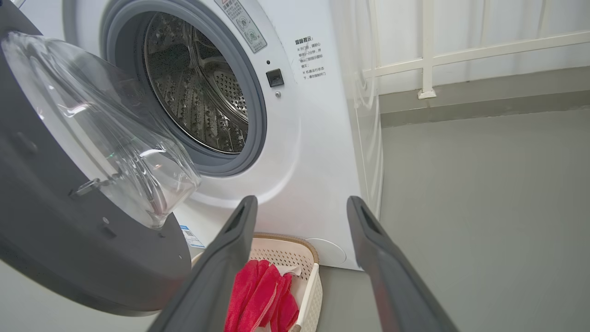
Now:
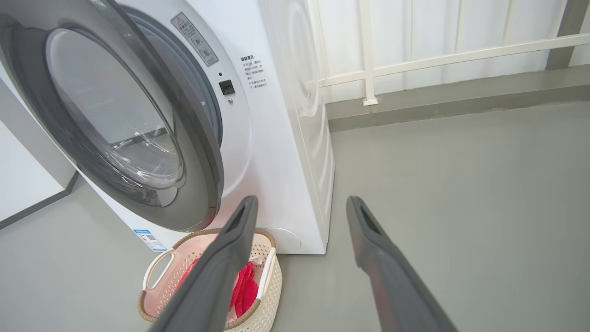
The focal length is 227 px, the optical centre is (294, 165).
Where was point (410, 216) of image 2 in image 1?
[479, 235]
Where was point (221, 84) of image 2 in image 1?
[268, 74]
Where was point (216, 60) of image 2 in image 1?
[265, 44]
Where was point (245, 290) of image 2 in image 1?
[282, 305]
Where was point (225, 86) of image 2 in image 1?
[273, 77]
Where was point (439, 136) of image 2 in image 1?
[513, 138]
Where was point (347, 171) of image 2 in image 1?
[398, 173]
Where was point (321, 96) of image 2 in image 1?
[376, 87]
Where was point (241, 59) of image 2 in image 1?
[296, 42]
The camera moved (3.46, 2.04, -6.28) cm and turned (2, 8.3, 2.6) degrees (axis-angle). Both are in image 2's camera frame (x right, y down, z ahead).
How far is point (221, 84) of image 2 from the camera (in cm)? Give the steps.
Same point in image 1: (268, 74)
Lens distortion: small
Without the rotation = (268, 74) rotated by (-2, -8.3, -2.6) degrees = (230, 83)
Parallax in x = 230 - 221 = 9 px, too small to triangulate
Depth by eye ≈ 38.6 cm
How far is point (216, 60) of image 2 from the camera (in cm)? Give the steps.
Same point in image 1: (265, 44)
Lens distortion: small
Without the rotation = (265, 44) rotated by (-2, -8.3, -2.6) degrees = (226, 53)
Parallax in x = 226 - 216 = 10 px
Pixels from centre = 226 - 294 = -68 px
Depth = (focal length × move right - pixels from centre × move ahead) / parallax = (227 × 3.46 - (-68) × (-6.28)) / 10 = (785.42 - 427.04) / 10 = 358.38 / 10 = 35.8 cm
